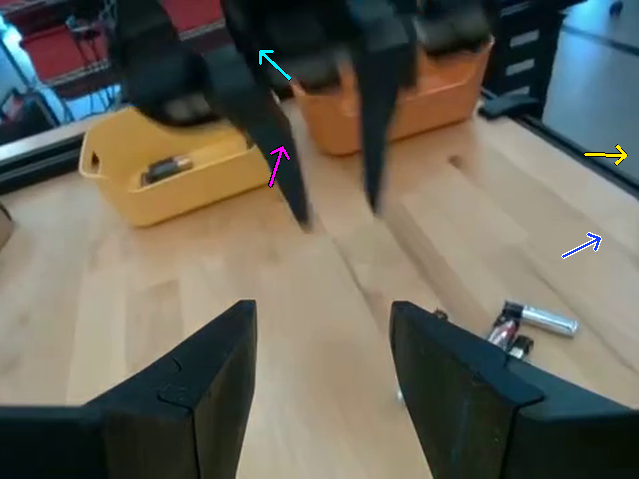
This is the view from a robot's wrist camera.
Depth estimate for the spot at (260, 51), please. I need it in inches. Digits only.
8.3
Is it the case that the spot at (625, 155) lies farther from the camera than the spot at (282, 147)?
yes
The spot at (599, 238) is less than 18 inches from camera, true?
yes
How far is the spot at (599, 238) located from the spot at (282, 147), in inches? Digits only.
10.2
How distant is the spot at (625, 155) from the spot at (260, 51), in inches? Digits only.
72.7
